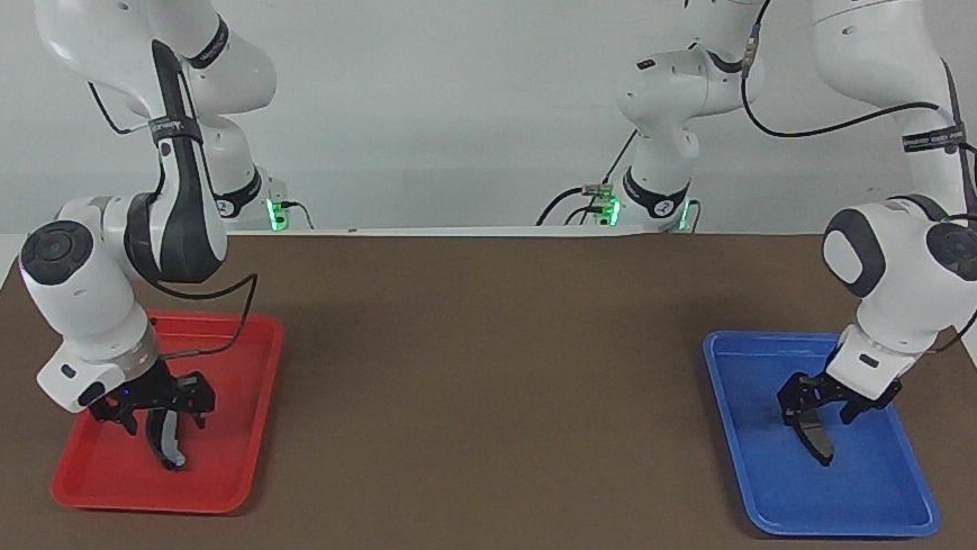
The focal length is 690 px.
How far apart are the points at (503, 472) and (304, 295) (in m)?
0.46
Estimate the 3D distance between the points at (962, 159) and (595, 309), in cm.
51.7
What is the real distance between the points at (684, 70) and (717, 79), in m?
0.06
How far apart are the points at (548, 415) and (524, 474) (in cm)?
10.6
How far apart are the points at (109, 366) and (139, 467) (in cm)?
26.5
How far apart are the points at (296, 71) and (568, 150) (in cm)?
73.0
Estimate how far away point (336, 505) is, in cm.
94.0
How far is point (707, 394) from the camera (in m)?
1.04
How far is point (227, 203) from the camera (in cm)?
126.7
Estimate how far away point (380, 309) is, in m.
1.15
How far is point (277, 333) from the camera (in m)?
1.09
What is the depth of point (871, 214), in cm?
79.6
